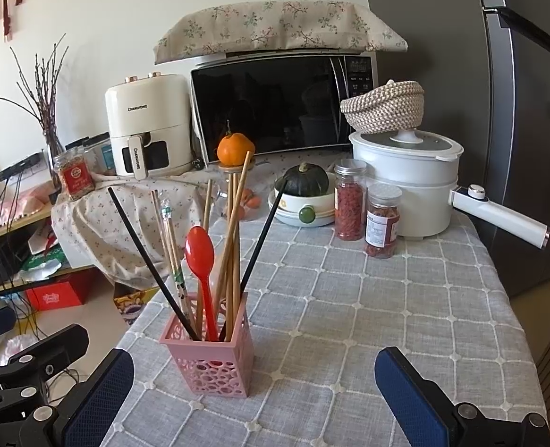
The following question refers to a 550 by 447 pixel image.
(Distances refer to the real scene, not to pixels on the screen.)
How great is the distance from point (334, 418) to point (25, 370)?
0.913 ft

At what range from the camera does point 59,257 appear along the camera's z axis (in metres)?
0.73

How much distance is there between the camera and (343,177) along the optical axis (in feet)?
1.62

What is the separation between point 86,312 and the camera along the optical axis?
872 millimetres

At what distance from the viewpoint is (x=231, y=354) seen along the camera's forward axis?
0.24 m

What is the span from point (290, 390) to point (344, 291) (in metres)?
0.18

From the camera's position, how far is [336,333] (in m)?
0.35

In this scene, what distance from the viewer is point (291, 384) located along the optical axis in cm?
29.0

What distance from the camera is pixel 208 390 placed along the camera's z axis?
27.7cm

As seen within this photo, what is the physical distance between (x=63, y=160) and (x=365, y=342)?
87.3 cm

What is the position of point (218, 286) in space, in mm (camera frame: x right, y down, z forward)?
(-55, 61, 276)

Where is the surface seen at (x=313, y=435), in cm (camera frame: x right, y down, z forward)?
(4.2, 20.7, 23.1)

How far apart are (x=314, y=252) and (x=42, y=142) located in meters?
1.06

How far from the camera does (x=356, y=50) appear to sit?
2.044 ft

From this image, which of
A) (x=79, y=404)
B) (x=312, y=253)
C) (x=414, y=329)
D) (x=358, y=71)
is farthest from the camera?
(x=358, y=71)

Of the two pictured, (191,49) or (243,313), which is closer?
(243,313)

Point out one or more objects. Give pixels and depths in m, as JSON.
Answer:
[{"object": "red spoon", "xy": [200, 262], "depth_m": 0.249}]
